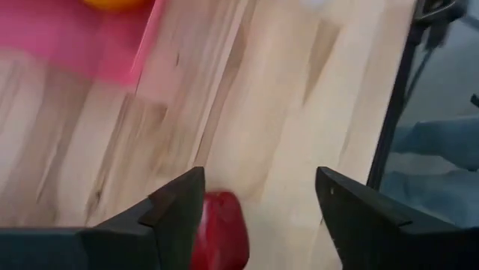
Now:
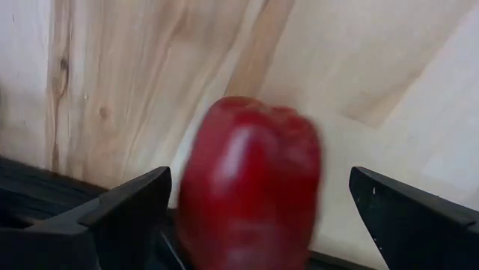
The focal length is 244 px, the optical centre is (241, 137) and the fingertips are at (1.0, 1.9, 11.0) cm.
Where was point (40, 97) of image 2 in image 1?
[80, 215]
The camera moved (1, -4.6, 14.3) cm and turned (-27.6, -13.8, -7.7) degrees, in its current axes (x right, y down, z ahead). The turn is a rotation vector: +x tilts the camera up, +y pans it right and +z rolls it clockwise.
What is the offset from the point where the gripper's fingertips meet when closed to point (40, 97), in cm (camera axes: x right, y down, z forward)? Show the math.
Same point in image 1: (80, 215)
Lens distortion: small
With the camera's turn undone = (80, 215) rotated by (27.6, 13.8, 7.7) degrees = (156, 77)
Shift in x = 156 - 40 = 116 px
Pixels from centre = 156 - 241 = -85 px
Depth = (focal length · move right - pixels from centre · move ahead) / shift = (244 · 1 - (-85) · 14.3) / 116 = (244 - (-1215.5)) / 116 = 1459.5 / 116 = 12.6 cm
Right of the camera = (x - centre x) · depth / focal length = (40 - 241) · 12.6 / 244 = -10.4 cm
Down from the camera = (y - centre y) · depth / focal length = (97 - 137) · 12.6 / 244 = -2.1 cm
From the fingertips = (right, down, depth) - fingertips = (-10.4, -2.1, 12.6) - (1.0, 1.9, 11.0) = (-11.4, -4.0, 1.6) cm
Between the fingers? no
